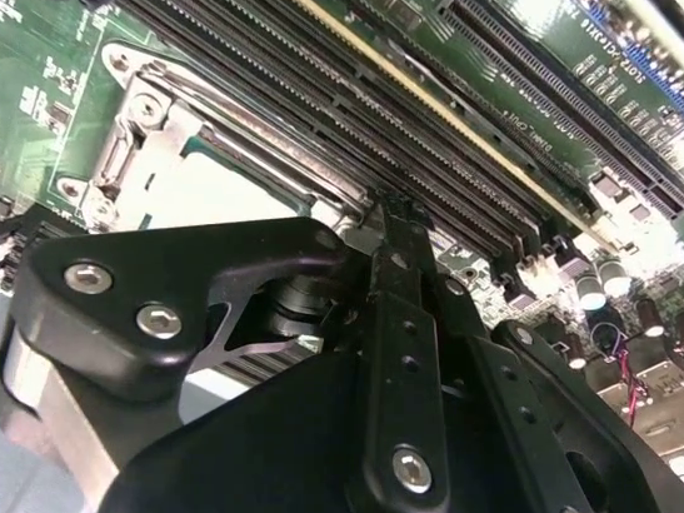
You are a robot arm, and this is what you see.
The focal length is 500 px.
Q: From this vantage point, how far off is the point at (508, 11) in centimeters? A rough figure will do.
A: About 11 cm from the camera.
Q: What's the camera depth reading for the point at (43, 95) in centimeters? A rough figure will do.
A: Estimated at 15 cm.
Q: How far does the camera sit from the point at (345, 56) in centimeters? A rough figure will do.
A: The point at (345, 56) sits about 12 cm away.
